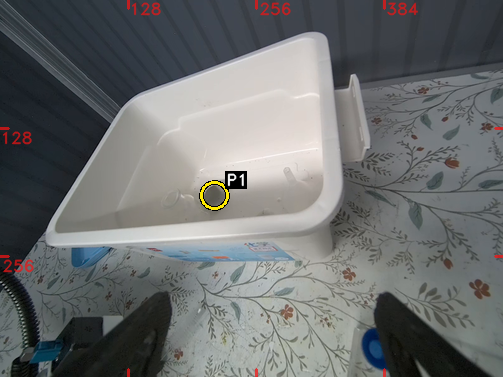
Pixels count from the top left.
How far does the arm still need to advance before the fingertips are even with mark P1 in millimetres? 268 millimetres
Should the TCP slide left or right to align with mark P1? left
